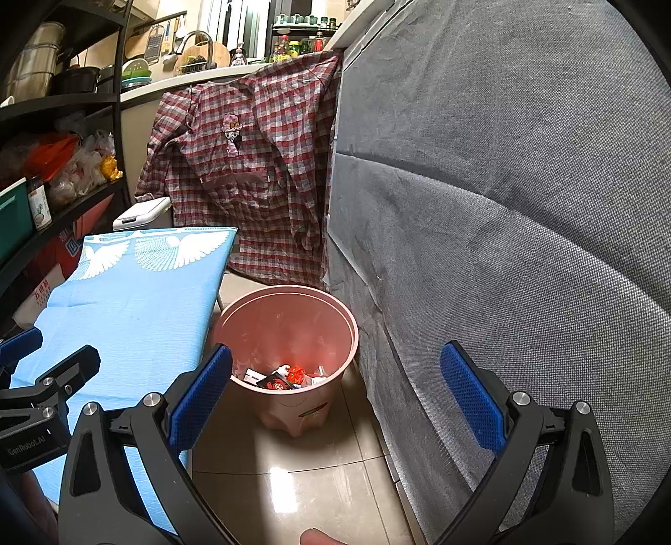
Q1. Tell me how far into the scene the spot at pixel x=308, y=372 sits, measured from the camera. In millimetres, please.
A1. 593

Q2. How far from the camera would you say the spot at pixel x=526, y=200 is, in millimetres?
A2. 103

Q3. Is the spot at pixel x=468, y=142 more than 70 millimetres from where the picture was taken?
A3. Yes.

